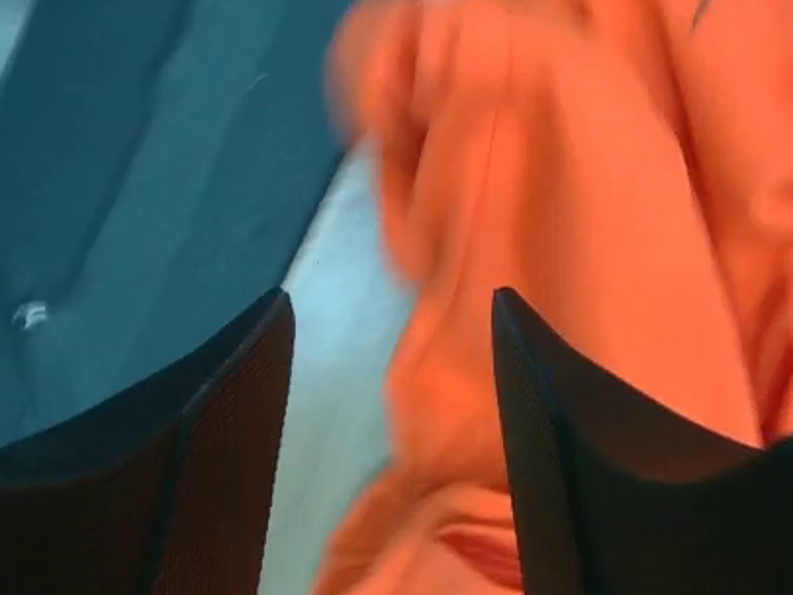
hmm, the fabric located at <729, 124>... left of my hand or right? -> Right.
In the approach direction, what's the distance between the fingertips and the fabric located at <729, 124> in mm? No need to be exact. -> 66 mm.
